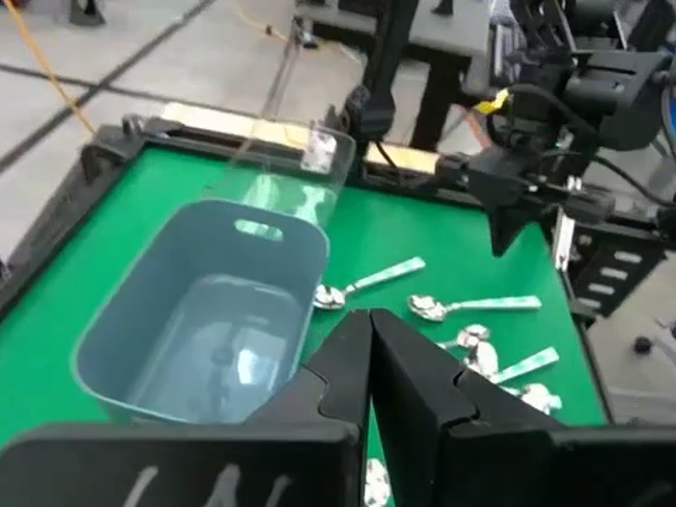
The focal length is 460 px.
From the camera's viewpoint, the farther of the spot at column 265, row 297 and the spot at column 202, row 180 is the spot at column 202, row 180.
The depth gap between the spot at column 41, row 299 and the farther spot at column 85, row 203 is 4in.
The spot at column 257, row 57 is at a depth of 127in.
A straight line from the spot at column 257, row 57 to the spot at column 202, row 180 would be 111in long.
